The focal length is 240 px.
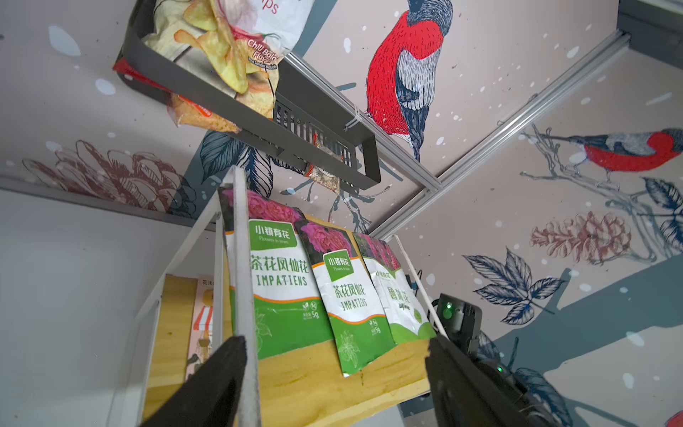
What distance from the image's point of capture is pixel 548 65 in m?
0.595

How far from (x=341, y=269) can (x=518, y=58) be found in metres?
0.638

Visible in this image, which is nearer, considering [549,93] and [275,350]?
[275,350]

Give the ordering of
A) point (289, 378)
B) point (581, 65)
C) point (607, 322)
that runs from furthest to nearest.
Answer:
point (581, 65), point (607, 322), point (289, 378)

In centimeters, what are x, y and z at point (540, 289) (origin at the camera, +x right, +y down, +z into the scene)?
(49.6, 18.4, 58.4)

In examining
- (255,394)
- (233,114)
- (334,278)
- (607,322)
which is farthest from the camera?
(607,322)

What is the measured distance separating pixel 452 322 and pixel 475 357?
0.184 ft

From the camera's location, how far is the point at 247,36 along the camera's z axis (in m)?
0.280

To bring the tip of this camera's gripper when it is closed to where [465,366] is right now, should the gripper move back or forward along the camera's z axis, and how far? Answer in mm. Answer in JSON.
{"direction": "back", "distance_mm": 20}

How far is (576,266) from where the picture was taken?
55.0 centimetres

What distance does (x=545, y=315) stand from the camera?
0.569 m

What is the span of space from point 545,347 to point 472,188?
0.412 m

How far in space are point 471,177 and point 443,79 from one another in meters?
0.330

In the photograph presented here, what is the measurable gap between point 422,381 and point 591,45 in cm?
83.4

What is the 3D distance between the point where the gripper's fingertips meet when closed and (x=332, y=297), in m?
0.141

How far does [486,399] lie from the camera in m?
0.064

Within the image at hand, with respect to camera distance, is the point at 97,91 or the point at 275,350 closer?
the point at 275,350

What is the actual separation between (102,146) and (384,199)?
0.729m

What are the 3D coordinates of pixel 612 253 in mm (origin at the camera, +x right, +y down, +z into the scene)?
(593, 91, 517)

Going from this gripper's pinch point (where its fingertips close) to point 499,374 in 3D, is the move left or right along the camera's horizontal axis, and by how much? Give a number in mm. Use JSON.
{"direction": "right", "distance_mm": 239}

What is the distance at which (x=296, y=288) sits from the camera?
0.213 m

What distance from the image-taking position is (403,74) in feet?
1.697

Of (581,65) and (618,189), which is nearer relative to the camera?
(618,189)

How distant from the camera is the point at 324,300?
22.5 centimetres

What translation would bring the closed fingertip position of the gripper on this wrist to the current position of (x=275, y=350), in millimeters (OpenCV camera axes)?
(-44, 43, 74)

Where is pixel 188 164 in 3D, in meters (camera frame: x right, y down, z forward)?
(-0.321, -0.089, 0.516)

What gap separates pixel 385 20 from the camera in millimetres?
431
